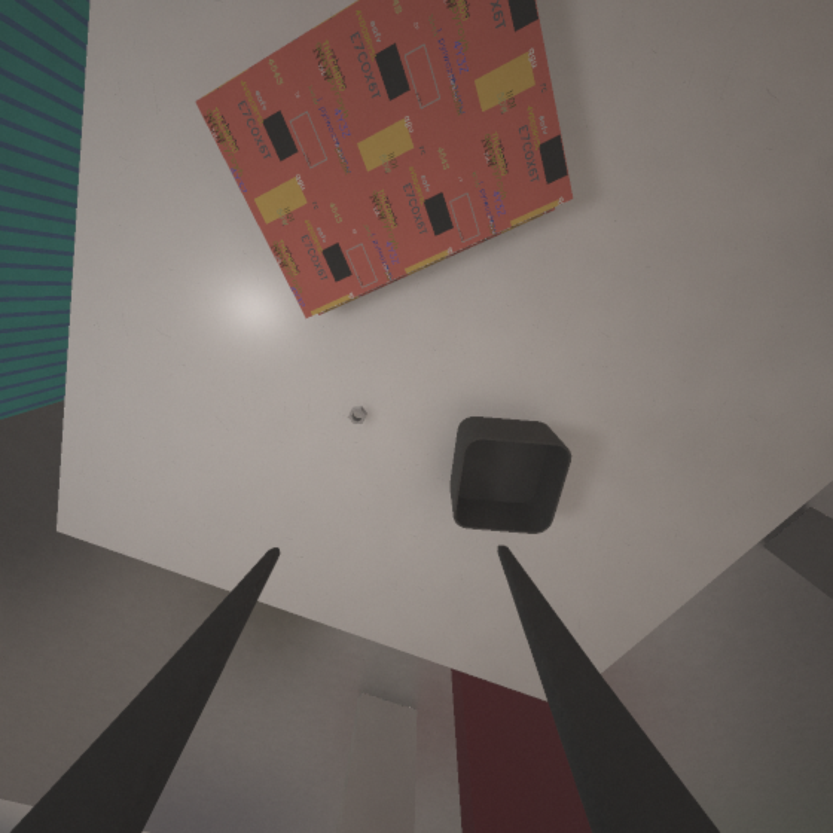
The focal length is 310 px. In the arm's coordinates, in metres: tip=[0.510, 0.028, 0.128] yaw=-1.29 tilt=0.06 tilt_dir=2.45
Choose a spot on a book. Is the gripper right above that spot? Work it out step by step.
Book: pixel (393, 140)
Spot straight below the gripper: (409, 405)
Error right in the picture ≈ -0.009 m
Error up in the picture ≈ 0.202 m
Picture right, in the arm's axes = (cos(yaw), sin(yaw)) = (cos(-1.29), sin(-1.29)) = (0.277, -0.961)
Picture up, in the arm's axes = (-sin(yaw), cos(yaw)) = (0.961, 0.277)
Move = error right × picture right + error up × picture up = -0.009 × (0.277, -0.961) + 0.202 × (0.961, 0.277) = (0.192, 0.065) m
Goal = tip + move = (0.510, 0.028) + (0.192, 0.065) = (0.702, 0.093) m
Length of the move = √(0.192² + 0.065²) = 0.203 m
Lined up (within 0.02 m)? 0.203 ≥ 0.02, so no
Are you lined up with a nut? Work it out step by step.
Nut: pixel (357, 409)
Spot straight below the gripper: (409, 405)
Error right in the picture ≈ -0.052 m
Error up in the picture ≈ -0.002 m
Picture right, in the arm's axes = (cos(yaw), sin(yaw)) = (cos(-1.29), sin(-1.29)) = (0.277, -0.961)
Picture up, in the arm's axes = (-sin(yaw), cos(yaw)) = (0.961, 0.277)
Move = error right × picture right + error up × picture up = -0.052 × (0.277, -0.961) + (-0.002) × (0.961, 0.277) = (-0.016, 0.049) m
Goal = tip + move = (0.510, 0.028) + (-0.016, 0.049) = (0.494, 0.077) m
Length of the move = √((-0.016)² + 0.049²) = 0.052 m
Lined up (within 0.02 m)? 0.052 ≥ 0.02, so no
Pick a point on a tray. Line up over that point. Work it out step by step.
Tray: pixel (507, 475)
Spot straight below the gripper: (409, 405)
Error right in the picture ≈ 0.107 m
Error up in the picture ≈ -0.079 m
Picture right, in the arm's axes = (cos(yaw), sin(yaw)) = (cos(-1.29), sin(-1.29)) = (0.277, -0.961)
Picture up, in the arm's axes = (-sin(yaw), cos(yaw)) = (0.961, 0.277)
Move = error right × picture right + error up × picture up = 0.107 × (0.277, -0.961) + (-0.079) × (0.961, 0.277) = (-0.046, -0.125) m
Goal = tip + move = (0.510, 0.028) + (-0.046, -0.125) = (0.464, -0.097) m
Length of the move = √((-0.046)² + (-0.125)²) = 0.133 m
Lined up to begin with (within 0.02 m)? 0.133 ≥ 0.02, so no
